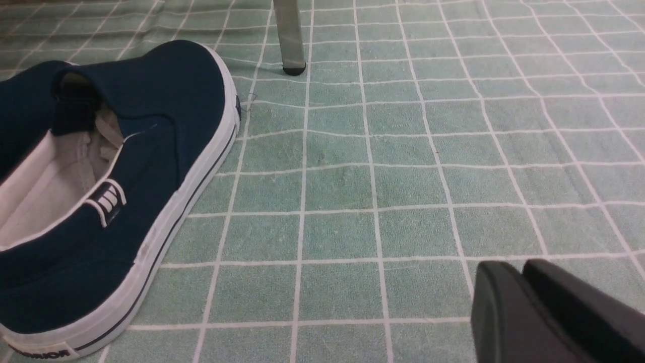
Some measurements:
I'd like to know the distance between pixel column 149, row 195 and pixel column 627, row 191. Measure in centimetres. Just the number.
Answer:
29.5
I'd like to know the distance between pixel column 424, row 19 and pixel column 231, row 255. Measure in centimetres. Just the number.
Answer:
34.0
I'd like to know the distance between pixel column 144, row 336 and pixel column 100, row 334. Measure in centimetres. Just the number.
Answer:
2.1
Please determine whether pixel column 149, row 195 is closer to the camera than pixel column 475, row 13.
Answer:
yes
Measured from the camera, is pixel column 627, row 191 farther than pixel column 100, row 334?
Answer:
yes
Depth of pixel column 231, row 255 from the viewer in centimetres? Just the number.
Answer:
27.5
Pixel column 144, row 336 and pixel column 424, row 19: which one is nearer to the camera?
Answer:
pixel column 144, row 336
